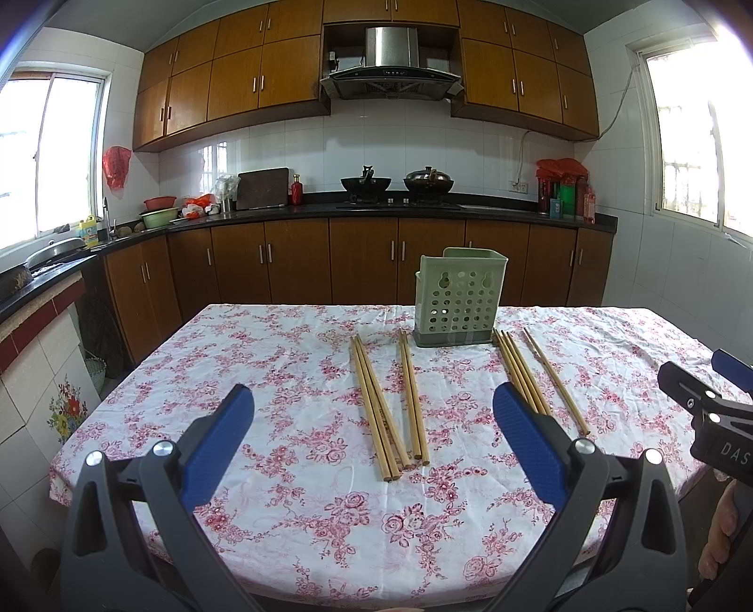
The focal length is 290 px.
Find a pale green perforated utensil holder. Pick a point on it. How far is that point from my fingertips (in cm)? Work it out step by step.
Where the fingertips would meet: pixel (374, 382), depth ~ 13.1 cm
Pale green perforated utensil holder: pixel (459, 296), depth ~ 42.2 cm
Ahead = object depth - fingertip depth = 42.2 - 13.1 = 29.1 cm
Right of the fingertips ~ 12.7 cm
Down from the fingertips ~ -5.1 cm
Straight-line distance = sqrt(ahead**2 + right**2 + down**2) = sqrt(29.1**2 + 12.7**2 + (-5.1)**2) = 32.2 cm
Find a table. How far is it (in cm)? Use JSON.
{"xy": [283, 376], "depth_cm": 37.2}
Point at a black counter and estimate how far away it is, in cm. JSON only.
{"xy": [376, 212], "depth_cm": 151.9}
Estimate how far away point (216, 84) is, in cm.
134.1
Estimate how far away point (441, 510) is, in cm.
19.4
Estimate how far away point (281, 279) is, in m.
1.67
